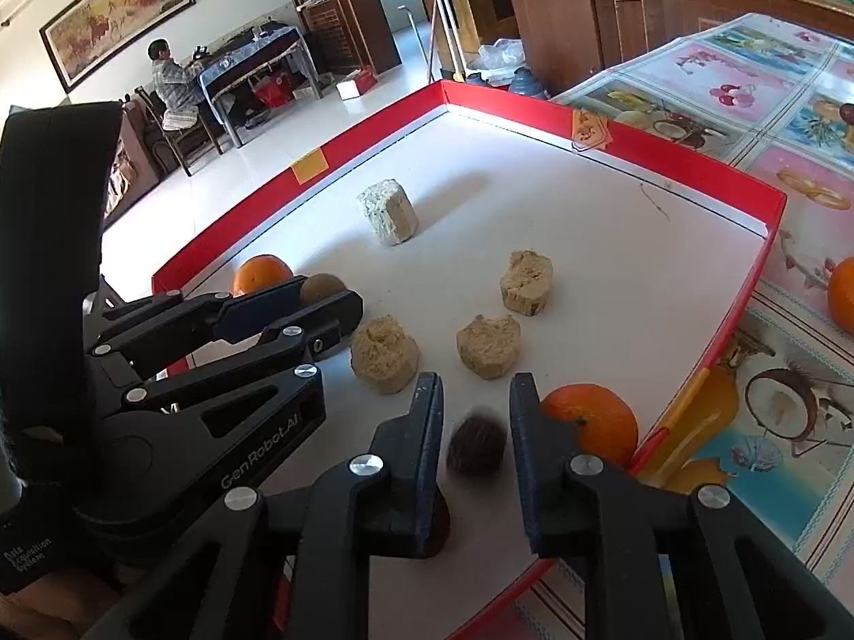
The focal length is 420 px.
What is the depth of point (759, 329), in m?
0.146
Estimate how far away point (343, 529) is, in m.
0.058
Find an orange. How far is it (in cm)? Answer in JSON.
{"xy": [603, 416], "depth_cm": 10.8}
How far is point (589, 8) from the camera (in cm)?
115.8
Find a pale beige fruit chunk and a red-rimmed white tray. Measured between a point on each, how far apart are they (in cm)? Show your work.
Pale beige fruit chunk: pixel (383, 351), depth ≈ 15.3 cm
Red-rimmed white tray: pixel (656, 237), depth ≈ 18.7 cm
Offset across the image ≈ 12.9 cm
Depth offset = 18.7 - 15.3 = 3.4 cm
Total distance = sqrt(offset across the image^2 + depth offset^2) = sqrt(12.9^2 + 3.4^2) = 13.3 cm
